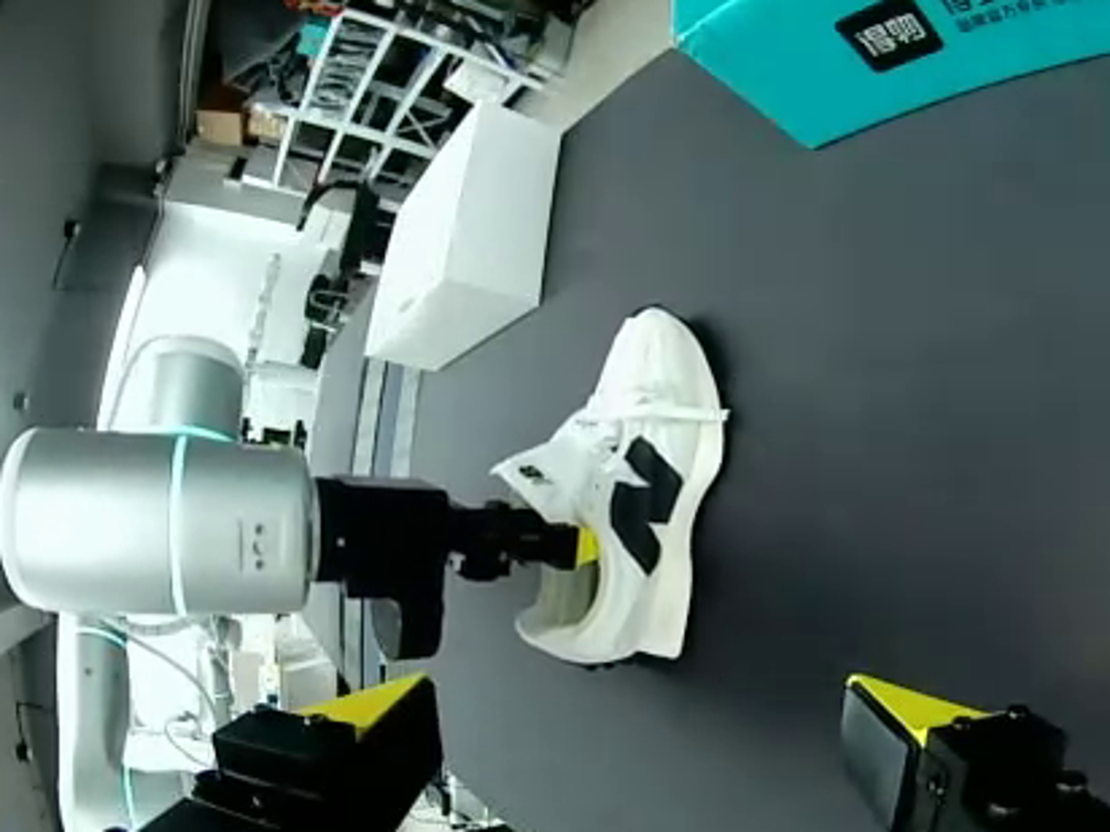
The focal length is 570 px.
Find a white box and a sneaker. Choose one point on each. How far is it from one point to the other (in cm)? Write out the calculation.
White box: at (462, 273), depth ≈ 62.2 cm
Sneaker: at (631, 464), depth ≈ 41.3 cm
Offset in the image plane ≈ 31.5 cm
Depth offset = 62.2 - 41.3 = 20.9 cm
Distance = sqrt(offset in the image plane^2 + depth offset^2) = sqrt(31.5^2 + 20.9^2) = 37.8 cm
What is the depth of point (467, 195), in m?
0.625
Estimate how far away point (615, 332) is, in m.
0.566
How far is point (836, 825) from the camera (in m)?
0.313
